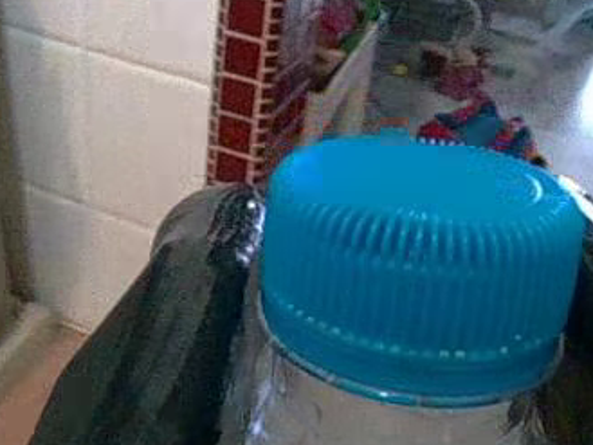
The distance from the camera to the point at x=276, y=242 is 6.9 centimeters.
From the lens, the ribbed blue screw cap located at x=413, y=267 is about 6.0 centimeters away.
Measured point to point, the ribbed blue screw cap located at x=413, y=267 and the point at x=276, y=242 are 1.4 centimeters apart.
